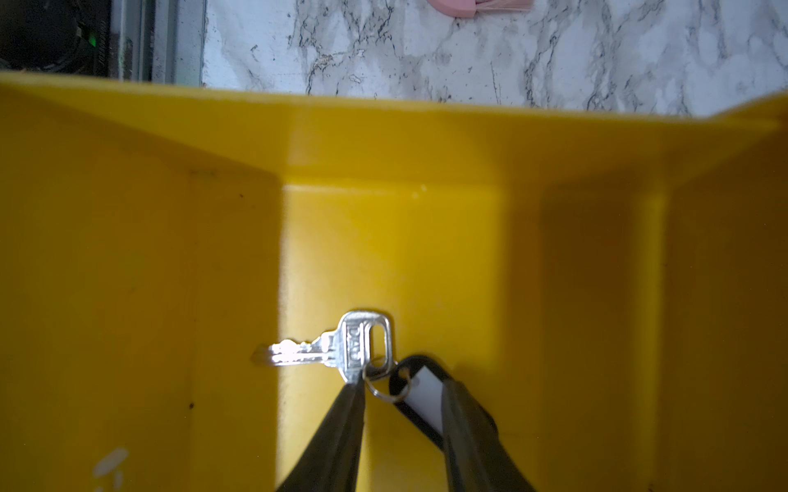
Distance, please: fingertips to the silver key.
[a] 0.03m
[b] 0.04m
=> a
